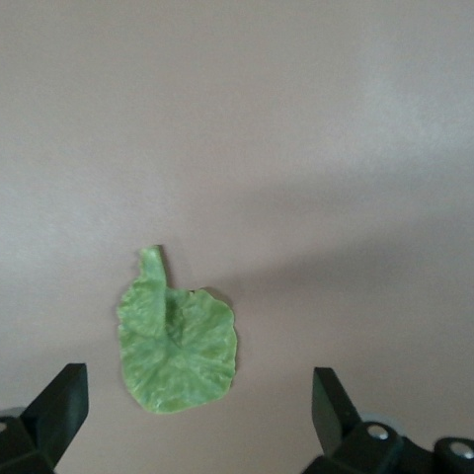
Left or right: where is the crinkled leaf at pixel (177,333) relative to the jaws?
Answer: To line up with the crinkled leaf at pixel (177,333), the gripper must shift left.
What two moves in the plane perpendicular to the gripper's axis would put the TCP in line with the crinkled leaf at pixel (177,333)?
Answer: To line the gripper up with the crinkled leaf at pixel (177,333) in its own frame, it should move 3.1 centimetres left and 3.2 centimetres down.
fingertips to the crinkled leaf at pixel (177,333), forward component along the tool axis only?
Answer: The gripper's remaining advance to be level with the crinkled leaf at pixel (177,333) is 16.4 centimetres.
